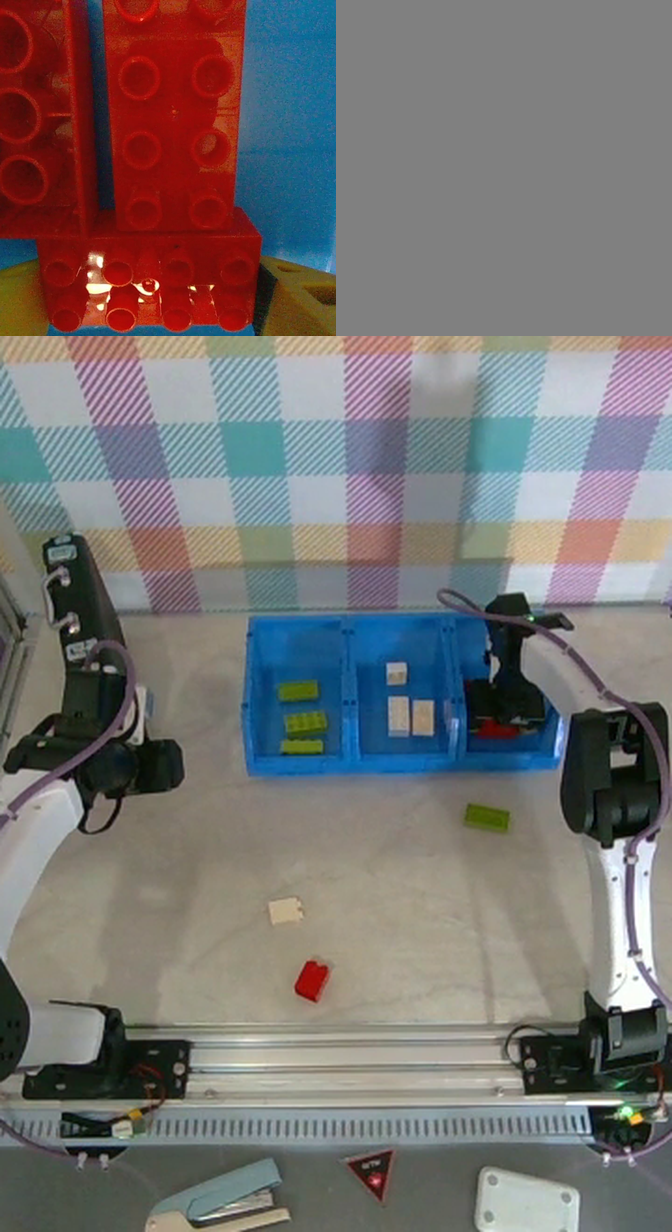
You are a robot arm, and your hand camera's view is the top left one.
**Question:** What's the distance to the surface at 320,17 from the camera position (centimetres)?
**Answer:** Roughly 8.2cm from the viewpoint.

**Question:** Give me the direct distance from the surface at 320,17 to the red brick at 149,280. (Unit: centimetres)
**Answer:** ~9.0cm

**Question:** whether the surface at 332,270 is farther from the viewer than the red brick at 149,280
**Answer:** Yes.

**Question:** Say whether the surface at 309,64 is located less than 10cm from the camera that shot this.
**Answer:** Yes.

